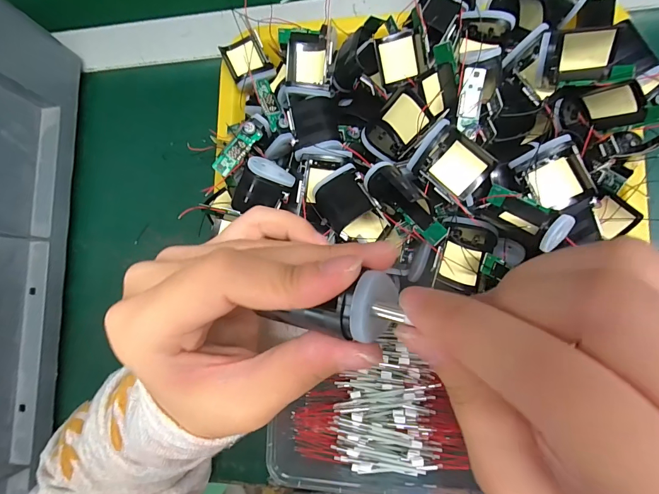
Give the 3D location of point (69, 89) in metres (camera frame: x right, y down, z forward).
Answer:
(-0.255, -0.154, 0.349)

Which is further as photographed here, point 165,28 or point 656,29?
point 165,28

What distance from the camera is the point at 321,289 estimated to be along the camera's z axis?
0.100 meters

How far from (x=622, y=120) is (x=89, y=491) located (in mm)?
411

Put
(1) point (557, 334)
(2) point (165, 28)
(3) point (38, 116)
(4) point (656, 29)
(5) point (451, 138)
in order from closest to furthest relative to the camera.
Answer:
(1) point (557, 334)
(5) point (451, 138)
(4) point (656, 29)
(3) point (38, 116)
(2) point (165, 28)

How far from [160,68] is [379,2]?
0.228 meters

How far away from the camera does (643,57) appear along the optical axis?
22.1 cm

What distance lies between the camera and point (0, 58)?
0.291 metres

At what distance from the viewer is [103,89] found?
0.377 m

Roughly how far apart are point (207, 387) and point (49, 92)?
35.8cm

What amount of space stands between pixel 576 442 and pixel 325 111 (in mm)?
243

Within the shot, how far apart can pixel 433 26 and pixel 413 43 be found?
0.62 inches

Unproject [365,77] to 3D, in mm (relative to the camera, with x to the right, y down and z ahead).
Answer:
(26, -122, 257)

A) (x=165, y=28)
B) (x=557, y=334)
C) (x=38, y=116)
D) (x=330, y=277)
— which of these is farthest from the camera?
(x=165, y=28)

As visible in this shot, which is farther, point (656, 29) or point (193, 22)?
point (193, 22)

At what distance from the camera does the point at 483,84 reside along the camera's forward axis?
0.729 ft

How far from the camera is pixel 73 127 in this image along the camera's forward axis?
0.352 meters

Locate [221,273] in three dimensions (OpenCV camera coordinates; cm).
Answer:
(-3.0, 0.7, 9.8)

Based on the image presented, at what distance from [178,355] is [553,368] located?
0.326 feet

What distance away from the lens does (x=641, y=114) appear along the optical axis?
0.223 metres

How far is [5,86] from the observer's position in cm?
30.6

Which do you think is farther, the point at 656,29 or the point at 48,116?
the point at 48,116

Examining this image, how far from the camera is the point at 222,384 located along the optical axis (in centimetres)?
12.0
